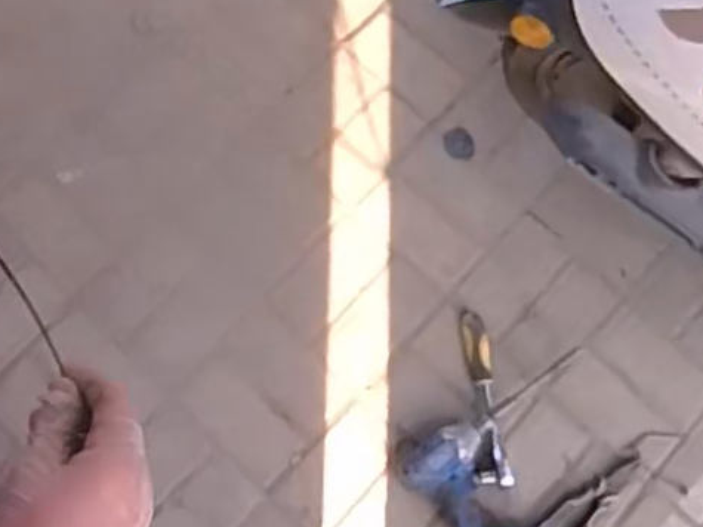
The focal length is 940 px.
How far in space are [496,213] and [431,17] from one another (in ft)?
1.118

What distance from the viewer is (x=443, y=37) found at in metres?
1.504

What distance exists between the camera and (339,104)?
4.806 feet

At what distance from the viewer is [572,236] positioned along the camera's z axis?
4.733ft

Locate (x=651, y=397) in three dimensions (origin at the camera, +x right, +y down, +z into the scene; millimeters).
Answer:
(435, 193, 1423)

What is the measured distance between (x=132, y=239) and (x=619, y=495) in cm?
79.3

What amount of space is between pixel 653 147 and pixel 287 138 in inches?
21.29

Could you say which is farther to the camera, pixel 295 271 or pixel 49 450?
pixel 295 271

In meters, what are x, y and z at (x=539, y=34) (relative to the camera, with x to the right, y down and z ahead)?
(0.212, -0.262, 1.078)

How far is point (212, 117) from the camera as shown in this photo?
143.0 centimetres

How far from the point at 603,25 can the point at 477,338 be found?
0.543 metres

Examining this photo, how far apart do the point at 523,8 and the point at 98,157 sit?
67.0 centimetres

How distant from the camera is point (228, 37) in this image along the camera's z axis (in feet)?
4.833

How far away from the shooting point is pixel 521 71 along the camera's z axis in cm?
130.4

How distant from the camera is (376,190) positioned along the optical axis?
4.758 feet

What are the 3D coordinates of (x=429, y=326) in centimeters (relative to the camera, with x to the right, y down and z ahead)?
(11.2, 9.0, 140.2)

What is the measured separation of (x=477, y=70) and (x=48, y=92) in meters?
0.667

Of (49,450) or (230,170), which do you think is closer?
(49,450)

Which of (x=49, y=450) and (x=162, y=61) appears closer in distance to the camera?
(x=49, y=450)

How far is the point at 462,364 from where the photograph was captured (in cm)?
138.9

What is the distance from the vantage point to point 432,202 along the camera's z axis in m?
1.447
